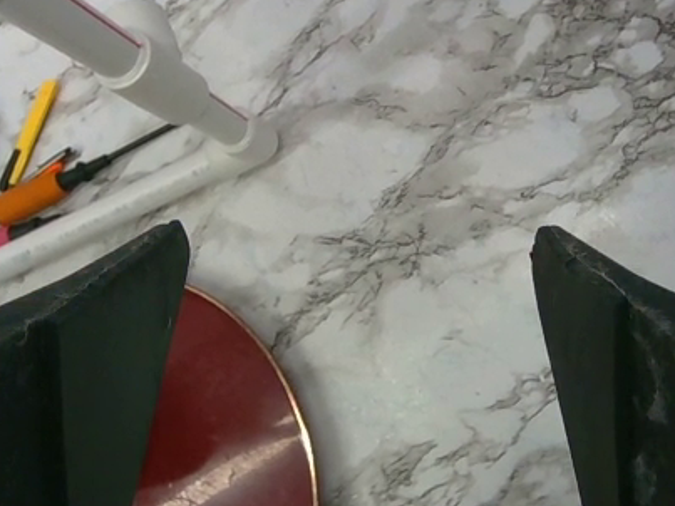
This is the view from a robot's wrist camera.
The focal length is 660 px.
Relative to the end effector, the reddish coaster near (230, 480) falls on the left.
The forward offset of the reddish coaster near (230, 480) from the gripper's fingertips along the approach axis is 1.4 inches.
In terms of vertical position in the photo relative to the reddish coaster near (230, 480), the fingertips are further up.
